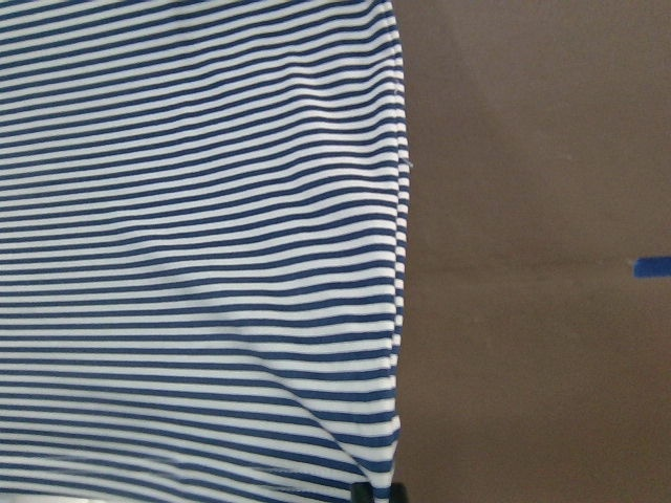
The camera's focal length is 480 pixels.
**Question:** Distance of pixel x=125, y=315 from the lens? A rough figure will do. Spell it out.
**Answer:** twenty-three centimetres

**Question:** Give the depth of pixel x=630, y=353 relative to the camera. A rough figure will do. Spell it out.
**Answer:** twenty-four centimetres

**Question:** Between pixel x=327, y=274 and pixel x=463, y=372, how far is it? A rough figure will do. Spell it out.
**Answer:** ten centimetres

